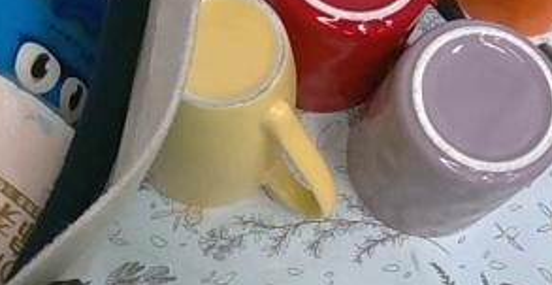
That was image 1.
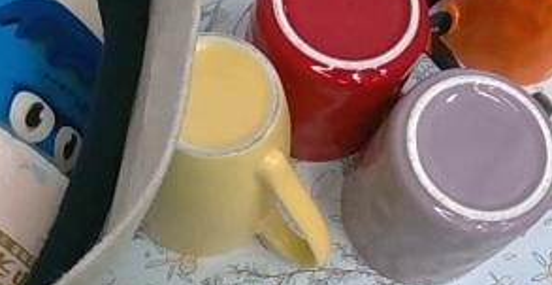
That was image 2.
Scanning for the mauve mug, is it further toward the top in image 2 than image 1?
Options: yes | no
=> no
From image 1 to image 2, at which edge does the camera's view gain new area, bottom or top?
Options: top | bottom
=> top
